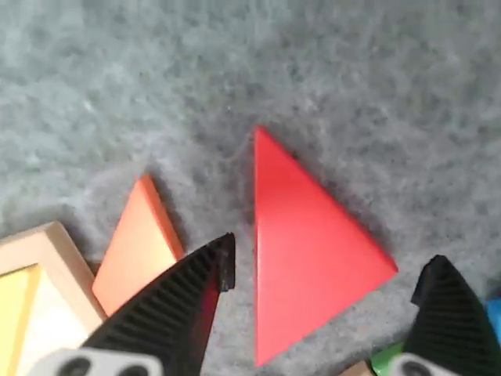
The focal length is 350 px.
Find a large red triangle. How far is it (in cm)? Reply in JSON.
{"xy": [305, 251], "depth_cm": 11.8}
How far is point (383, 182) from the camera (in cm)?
11.8
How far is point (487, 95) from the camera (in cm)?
10.5
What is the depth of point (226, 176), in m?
0.121
